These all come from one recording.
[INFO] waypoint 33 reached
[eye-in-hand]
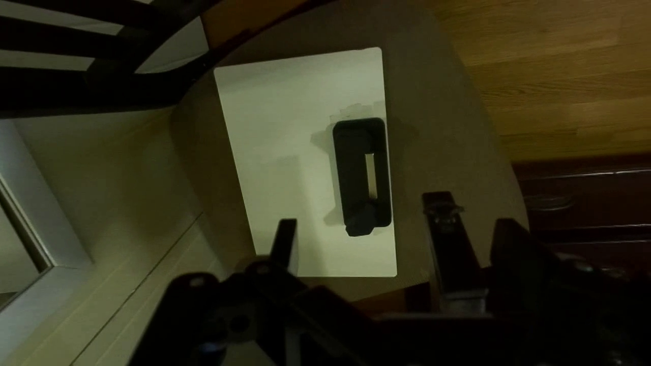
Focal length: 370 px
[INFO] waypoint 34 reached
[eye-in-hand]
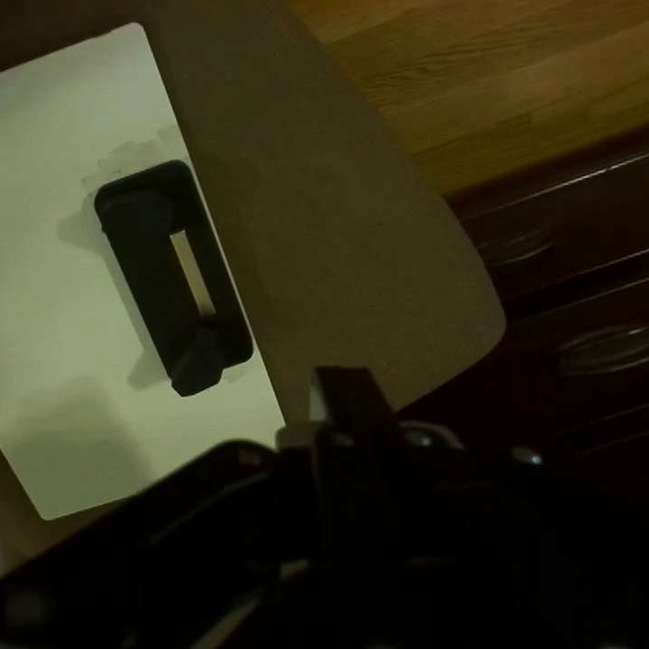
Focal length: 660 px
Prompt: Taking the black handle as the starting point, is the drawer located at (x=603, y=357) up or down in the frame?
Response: down

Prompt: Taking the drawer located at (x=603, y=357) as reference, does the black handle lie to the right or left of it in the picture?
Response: left

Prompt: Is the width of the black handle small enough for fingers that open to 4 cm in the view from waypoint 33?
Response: no

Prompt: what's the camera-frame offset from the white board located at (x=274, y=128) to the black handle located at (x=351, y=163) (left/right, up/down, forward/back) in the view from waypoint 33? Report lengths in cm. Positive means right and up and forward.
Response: +9.1, -4.3, -1.4

